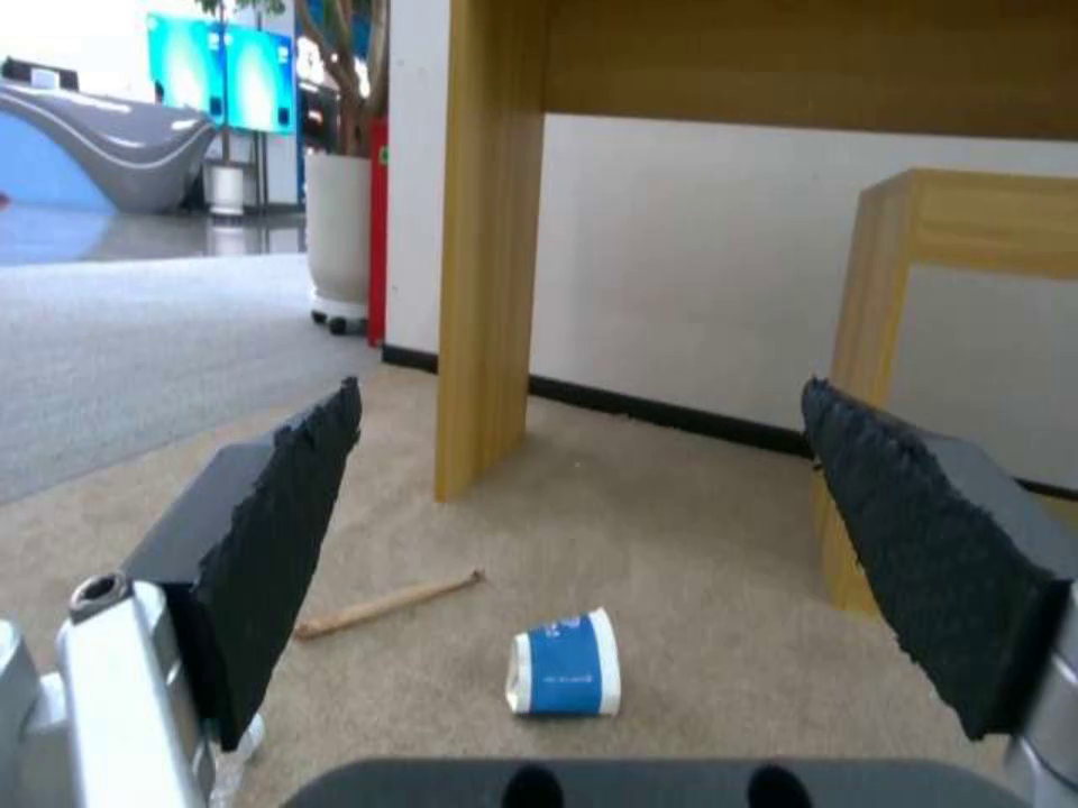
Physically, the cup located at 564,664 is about five inches in length.
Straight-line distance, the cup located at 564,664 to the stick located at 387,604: ten inches.
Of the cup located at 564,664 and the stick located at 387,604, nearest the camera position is the cup.
